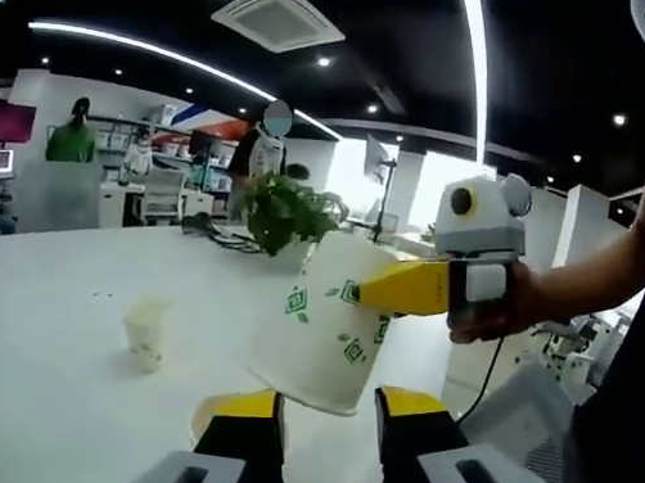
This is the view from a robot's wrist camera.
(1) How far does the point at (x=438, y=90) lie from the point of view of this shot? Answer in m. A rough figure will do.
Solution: 3.4 m
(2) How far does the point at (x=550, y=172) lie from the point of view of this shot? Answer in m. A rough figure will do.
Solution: 3.7 m
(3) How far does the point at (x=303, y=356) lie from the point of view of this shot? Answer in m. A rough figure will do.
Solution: 0.1 m
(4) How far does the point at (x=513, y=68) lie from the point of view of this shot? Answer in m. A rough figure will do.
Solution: 2.0 m
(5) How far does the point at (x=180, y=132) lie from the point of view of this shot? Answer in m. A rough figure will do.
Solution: 4.7 m
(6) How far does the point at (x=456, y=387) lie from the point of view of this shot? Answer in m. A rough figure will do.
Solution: 1.6 m
